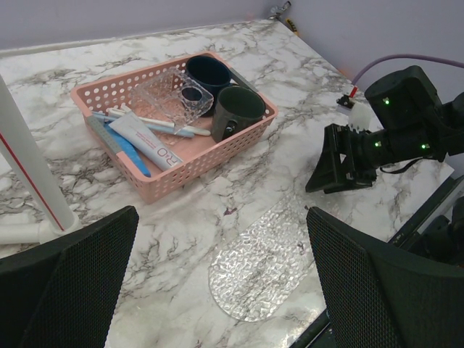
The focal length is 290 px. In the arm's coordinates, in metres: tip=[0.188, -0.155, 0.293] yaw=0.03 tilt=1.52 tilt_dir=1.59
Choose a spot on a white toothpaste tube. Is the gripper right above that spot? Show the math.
White toothpaste tube: at (131, 128)
Going straight down, the gripper lands at: (174, 318)
Gap right in the picture: about -0.111 m
Gap up in the picture: about 0.282 m
Picture right, in the arm's axes = (cos(yaw), sin(yaw)) = (cos(0.03), sin(0.03)) = (1.000, 0.030)
Picture up, in the arm's axes = (-sin(yaw), cos(yaw)) = (-0.030, 1.000)
Move = gap right * picture right + gap up * picture up = -0.111 * (1.000, 0.030) + 0.282 * (-0.030, 1.000) = (-0.119, 0.279) m
Goal = tip + move = (0.188, -0.155) + (-0.119, 0.279) = (0.069, 0.124) m
Length of the move = sqrt((-0.119)^2 + 0.279^2) = 0.303 m
Lined up (within 0.02 m)? 0.303 >= 0.02, so no
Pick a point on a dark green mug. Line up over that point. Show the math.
Dark green mug: at (241, 108)
Going straight down, the gripper lands at: (174, 318)
Gap right in the picture: about 0.075 m
Gap up in the picture: about 0.350 m
Picture right, in the arm's axes = (cos(yaw), sin(yaw)) = (cos(0.03), sin(0.03)) = (1.000, 0.030)
Picture up, in the arm's axes = (-sin(yaw), cos(yaw)) = (-0.030, 1.000)
Move = gap right * picture right + gap up * picture up = 0.075 * (1.000, 0.030) + 0.350 * (-0.030, 1.000) = (0.065, 0.352) m
Goal = tip + move = (0.188, -0.155) + (0.065, 0.352) = (0.253, 0.197) m
Length of the move = sqrt(0.065^2 + 0.352^2) = 0.358 m
Lined up before the move (within 0.02 m)? 0.358 >= 0.02, so no
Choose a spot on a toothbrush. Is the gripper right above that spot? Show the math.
Toothbrush: at (113, 112)
Going straight down, the gripper lands at: (174, 318)
Gap right in the picture: about -0.148 m
Gap up in the picture: about 0.314 m
Picture right, in the arm's axes = (cos(yaw), sin(yaw)) = (cos(0.03), sin(0.03)) = (1.000, 0.030)
Picture up, in the arm's axes = (-sin(yaw), cos(yaw)) = (-0.030, 1.000)
Move = gap right * picture right + gap up * picture up = -0.148 * (1.000, 0.030) + 0.314 * (-0.030, 1.000) = (-0.157, 0.310) m
Goal = tip + move = (0.188, -0.155) + (-0.157, 0.310) = (0.031, 0.155) m
Length of the move = sqrt((-0.157)^2 + 0.310^2) = 0.347 m
Lined up (within 0.02 m)? 0.347 >= 0.02, so no
